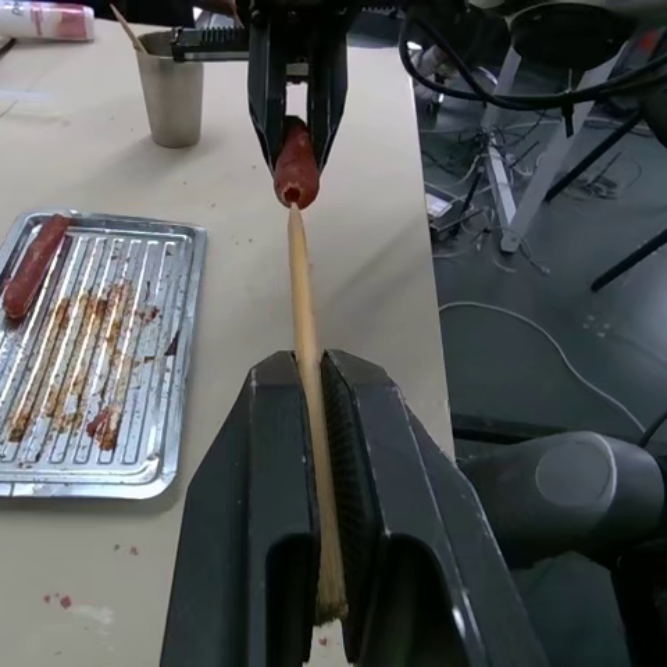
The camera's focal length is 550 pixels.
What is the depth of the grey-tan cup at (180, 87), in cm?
47.3
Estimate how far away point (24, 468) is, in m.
0.264
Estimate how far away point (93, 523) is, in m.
0.250
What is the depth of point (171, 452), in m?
0.271
